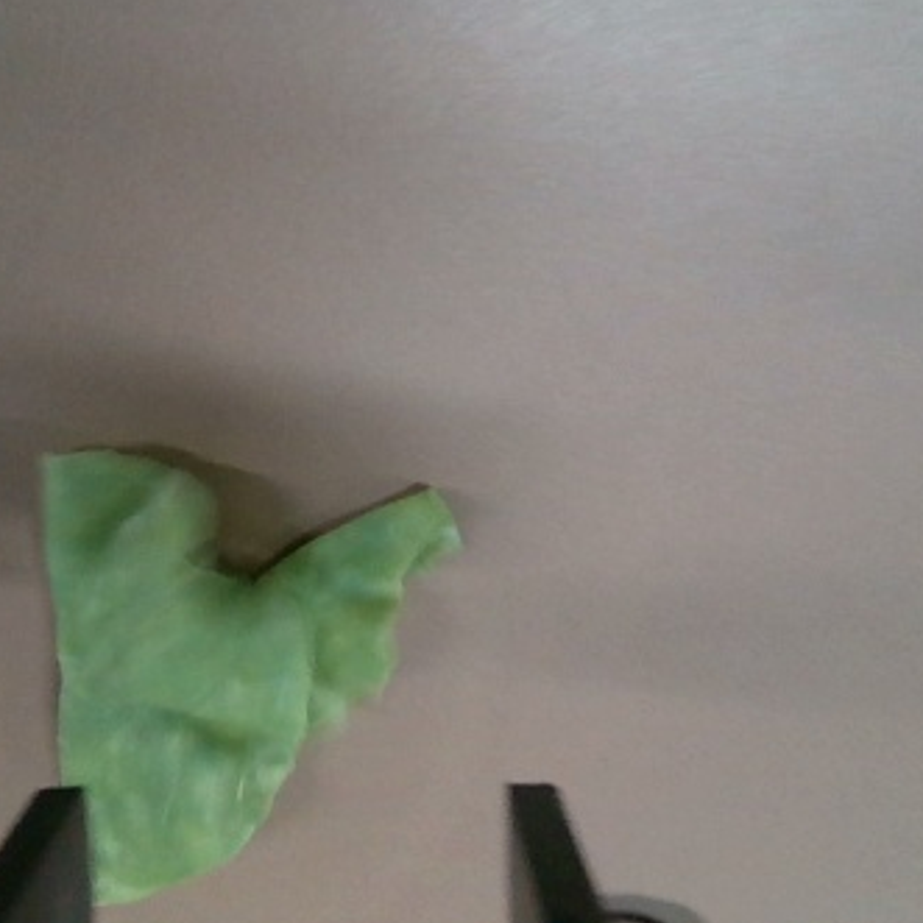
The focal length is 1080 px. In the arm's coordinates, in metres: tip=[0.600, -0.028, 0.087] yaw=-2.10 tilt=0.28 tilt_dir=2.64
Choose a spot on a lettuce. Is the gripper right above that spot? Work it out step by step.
Lettuce: at (202, 667)
Where the gripper would land: (312, 569)
Gap right in the picture ≈ -0.025 m
Gap up in the picture ≈ -0.020 m
Picture right, in the arm's axes = (cos(yaw), sin(yaw)) = (cos(-2.10), sin(-2.10)) = (-0.505, -0.863)
Picture up, in the arm's axes = (-sin(yaw), cos(yaw)) = (0.863, -0.505)
Move = gap right × picture right + gap up × picture up = -0.025 × (-0.505, -0.863) + (-0.020) × (0.863, -0.505) = (-0.005, 0.032) m
Goal = tip + move = (0.600, -0.028) + (-0.005, 0.032) = (0.595, 0.004) m
Length of the move = √((-0.005)² + 0.032²) = 0.032 m
Lined up (within 0.02 m)? 0.032 ≥ 0.02, so no
